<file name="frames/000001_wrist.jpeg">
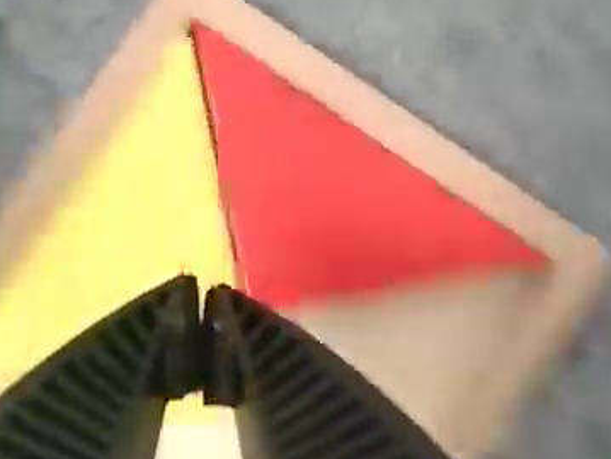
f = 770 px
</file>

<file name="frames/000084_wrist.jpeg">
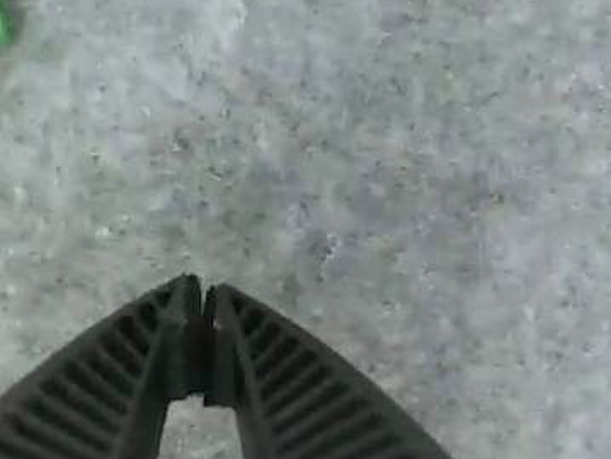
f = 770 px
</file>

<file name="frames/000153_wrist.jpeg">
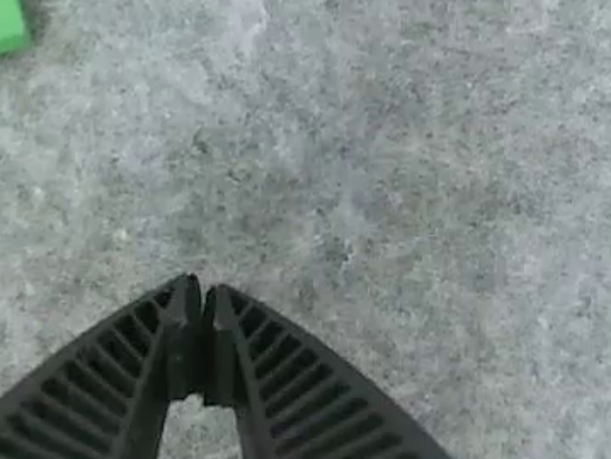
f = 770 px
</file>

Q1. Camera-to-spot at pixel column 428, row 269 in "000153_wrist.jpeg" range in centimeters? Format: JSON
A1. {"result_cm": 15.7}

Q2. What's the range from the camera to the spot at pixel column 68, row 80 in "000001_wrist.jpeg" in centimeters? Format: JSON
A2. {"result_cm": 17.8}

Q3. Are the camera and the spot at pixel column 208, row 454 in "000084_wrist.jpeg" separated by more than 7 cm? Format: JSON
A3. {"result": true}

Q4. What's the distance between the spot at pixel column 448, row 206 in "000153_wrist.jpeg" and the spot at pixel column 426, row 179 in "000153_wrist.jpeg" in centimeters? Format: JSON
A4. {"result_cm": 0.7}

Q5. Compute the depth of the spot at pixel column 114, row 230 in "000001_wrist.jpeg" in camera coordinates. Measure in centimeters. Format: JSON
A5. {"result_cm": 17.2}

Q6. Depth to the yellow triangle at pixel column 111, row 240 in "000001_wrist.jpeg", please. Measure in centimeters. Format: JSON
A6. {"result_cm": 17.1}

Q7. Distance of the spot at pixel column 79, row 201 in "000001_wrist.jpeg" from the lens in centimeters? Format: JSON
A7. {"result_cm": 17.0}

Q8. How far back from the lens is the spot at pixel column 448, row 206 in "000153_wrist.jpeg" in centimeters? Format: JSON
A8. {"result_cm": 15.9}

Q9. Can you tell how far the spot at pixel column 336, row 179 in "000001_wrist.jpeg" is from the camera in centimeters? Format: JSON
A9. {"result_cm": 17.7}

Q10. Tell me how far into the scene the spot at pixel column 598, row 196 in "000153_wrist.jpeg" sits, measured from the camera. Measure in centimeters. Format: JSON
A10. {"result_cm": 16.5}

